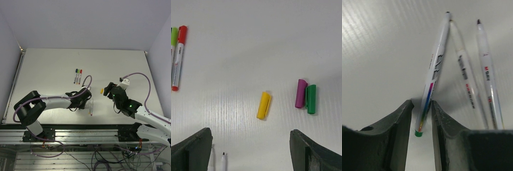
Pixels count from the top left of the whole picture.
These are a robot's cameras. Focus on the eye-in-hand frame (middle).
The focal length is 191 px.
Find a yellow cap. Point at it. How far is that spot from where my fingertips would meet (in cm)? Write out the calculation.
Where the fingertips would meet: pixel (254, 131), depth ≈ 14.9 cm
Yellow cap: pixel (264, 104), depth ≈ 29.0 cm
Ahead = object depth − fingertip depth = 29.0 − 14.9 = 14.1 cm
Right of the fingertips ≈ 1.3 cm
Down from the fingertips ≈ -2.5 cm
Distance = √(ahead² + right² + down²) = √(14.1² + 1.3² + (-2.5)²) = 14.4 cm
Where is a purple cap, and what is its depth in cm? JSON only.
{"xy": [301, 93], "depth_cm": 27.4}
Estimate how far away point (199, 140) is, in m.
0.121
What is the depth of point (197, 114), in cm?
33.7
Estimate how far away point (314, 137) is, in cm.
26.3
